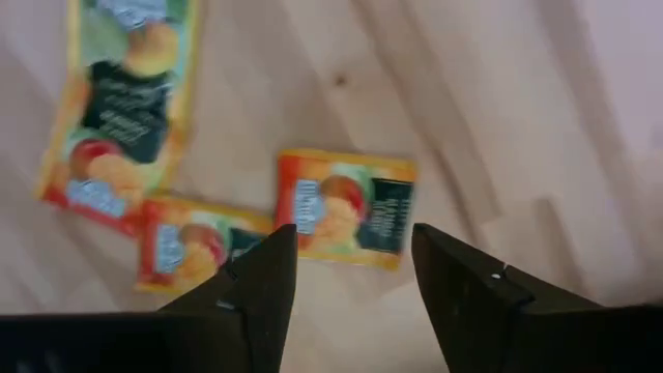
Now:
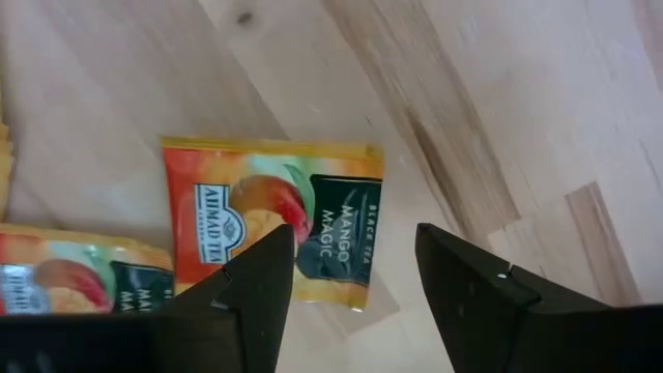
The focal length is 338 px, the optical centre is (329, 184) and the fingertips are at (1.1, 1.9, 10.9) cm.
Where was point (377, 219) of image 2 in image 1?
[408, 208]
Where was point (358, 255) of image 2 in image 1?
[395, 232]
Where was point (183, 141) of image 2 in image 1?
[294, 152]
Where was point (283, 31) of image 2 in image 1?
[363, 90]
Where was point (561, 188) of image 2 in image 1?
[530, 198]
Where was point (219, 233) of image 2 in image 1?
[307, 212]
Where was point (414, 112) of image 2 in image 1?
[437, 142]
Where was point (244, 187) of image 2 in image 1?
[328, 182]
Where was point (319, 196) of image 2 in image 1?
[374, 191]
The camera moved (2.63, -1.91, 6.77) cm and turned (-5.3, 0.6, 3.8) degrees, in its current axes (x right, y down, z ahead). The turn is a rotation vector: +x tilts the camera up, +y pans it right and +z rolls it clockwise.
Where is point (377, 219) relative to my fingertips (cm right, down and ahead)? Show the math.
Match in image 1: (408, 208)
Lens distortion: small
With the camera's turn undone = (408, 208) rotated by (5.3, -0.6, -3.8) degrees = (405, 172)
Parallax in y = 172 - 219 = -47 px
Pixels from centre = 172 - 184 = -12 px
Depth = (focal length * move down - pixels from centre * move ahead) / parallax = (338 * (-1.91) - (-12) * 6.77) / (-47) = (-645.58 - (-81.24)) / (-47) = -564.34 / (-47) = 12.0 cm
Right of the camera = (x - centre x) * depth / focal length = (377 - 329) * 12.0 / 338 = 1.7 cm
Down from the camera = (y - centre y) * depth / focal length = (219 - 184) * 12.0 / 338 = 1.2 cm
From the fingertips = (right, down, depth) - fingertips = (1.7, 1.2, 12.0) - (1.1, 1.9, 10.9) = (0.6, -0.7, 1.1) cm
Would the fingertips close on that exact spot? maybe
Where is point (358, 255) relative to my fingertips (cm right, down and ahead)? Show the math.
Match in image 1: (395, 232)
Lens distortion: small
With the camera's turn undone = (395, 232) rotated by (5.3, -0.6, -3.8) degrees = (393, 196)
Parallax in y = 196 - 255 = -59 px
Pixels from centre = 196 - 184 = 12 px
Depth = (focal length * move down - pixels from centre * move ahead) / parallax = (338 * (-1.91) - 12 * 6.77) / (-59) = (-645.58 - 81.24) / (-59) = -726.82 / (-59) = 12.3 cm
Right of the camera = (x - centre x) * depth / focal length = (358 - 329) * 12.3 / 338 = 1.1 cm
Down from the camera = (y - centre y) * depth / focal length = (255 - 184) * 12.3 / 338 = 2.6 cm
From the fingertips = (right, down, depth) - fingertips = (1.1, 2.6, 12.3) - (1.1, 1.9, 10.9) = (0.0, 0.7, 1.4) cm
Would the fingertips close on that exact spot? maybe
